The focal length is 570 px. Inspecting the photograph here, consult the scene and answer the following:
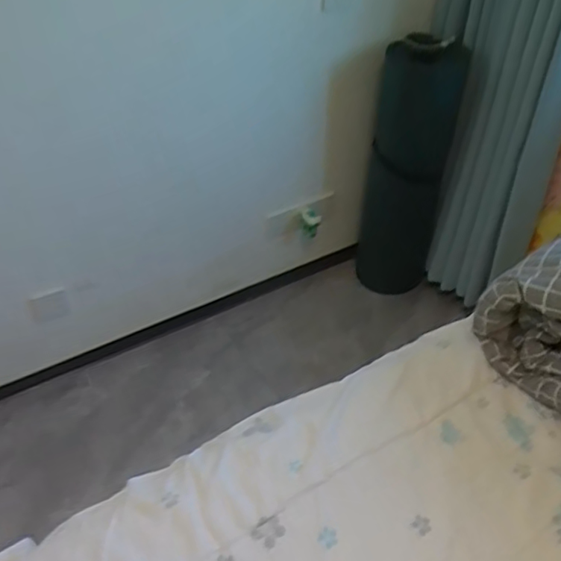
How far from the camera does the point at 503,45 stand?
4.970 feet

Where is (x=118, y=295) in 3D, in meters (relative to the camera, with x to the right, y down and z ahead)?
(-0.456, 0.041, 1.615)

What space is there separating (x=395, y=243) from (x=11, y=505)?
139.0cm

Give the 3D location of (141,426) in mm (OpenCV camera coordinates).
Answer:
(-377, 395, 1558)

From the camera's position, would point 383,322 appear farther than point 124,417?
Yes

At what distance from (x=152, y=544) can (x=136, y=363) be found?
952 mm

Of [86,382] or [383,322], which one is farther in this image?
[383,322]

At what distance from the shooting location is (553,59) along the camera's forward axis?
140.1 centimetres

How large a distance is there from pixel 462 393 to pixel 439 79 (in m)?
1.018

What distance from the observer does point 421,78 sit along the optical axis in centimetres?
163.7

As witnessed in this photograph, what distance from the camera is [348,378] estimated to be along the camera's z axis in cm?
105.2

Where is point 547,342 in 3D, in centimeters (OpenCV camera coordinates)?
(45.6, 10.6, 98.3)

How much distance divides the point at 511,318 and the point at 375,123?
2.997ft

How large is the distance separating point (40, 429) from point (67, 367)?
200mm

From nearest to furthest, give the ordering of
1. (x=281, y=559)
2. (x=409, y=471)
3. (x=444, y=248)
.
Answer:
(x=281, y=559) → (x=409, y=471) → (x=444, y=248)

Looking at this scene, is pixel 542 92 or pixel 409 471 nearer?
pixel 409 471

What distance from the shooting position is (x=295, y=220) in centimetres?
186.3

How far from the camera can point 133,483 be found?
3.010 feet

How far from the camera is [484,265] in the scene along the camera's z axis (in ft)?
5.945

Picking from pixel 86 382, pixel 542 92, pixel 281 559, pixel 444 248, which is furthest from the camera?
pixel 444 248

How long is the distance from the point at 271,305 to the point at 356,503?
1146mm

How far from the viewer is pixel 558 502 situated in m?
0.868

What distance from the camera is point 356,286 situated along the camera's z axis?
2.089 meters
